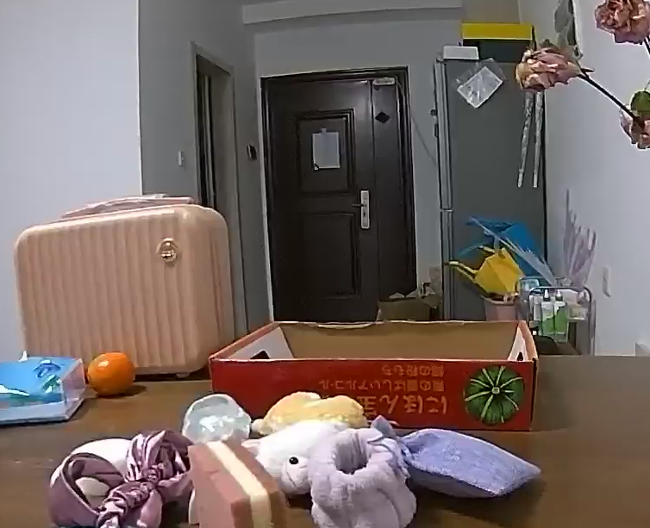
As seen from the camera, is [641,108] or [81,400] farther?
[81,400]

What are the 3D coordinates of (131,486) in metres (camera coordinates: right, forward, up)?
(-0.139, 0.420, -0.152)

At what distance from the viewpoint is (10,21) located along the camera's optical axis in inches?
125.01

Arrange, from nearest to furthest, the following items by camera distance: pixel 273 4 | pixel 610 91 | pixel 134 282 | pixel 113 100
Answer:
pixel 134 282
pixel 610 91
pixel 113 100
pixel 273 4

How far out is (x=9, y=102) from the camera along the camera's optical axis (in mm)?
3205

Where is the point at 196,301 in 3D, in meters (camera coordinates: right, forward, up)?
(-0.174, 0.858, -0.048)

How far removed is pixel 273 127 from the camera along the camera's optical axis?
209.22 inches

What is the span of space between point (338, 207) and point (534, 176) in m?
2.236

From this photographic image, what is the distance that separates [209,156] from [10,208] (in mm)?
1498

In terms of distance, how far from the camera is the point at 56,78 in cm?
315.4

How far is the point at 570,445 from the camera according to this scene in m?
0.545

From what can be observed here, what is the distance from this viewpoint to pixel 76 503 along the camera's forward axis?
0.391 meters

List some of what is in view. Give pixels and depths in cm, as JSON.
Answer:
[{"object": "lavender fabric sachet", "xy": [468, 466], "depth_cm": 41.8}, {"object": "lilac fleece cuff", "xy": [360, 492], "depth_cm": 38.2}]

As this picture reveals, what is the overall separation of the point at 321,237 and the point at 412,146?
3.472 ft

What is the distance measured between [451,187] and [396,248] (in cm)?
191.9

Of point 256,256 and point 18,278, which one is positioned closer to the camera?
point 18,278

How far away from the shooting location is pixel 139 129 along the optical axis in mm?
3116

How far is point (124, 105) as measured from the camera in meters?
3.117
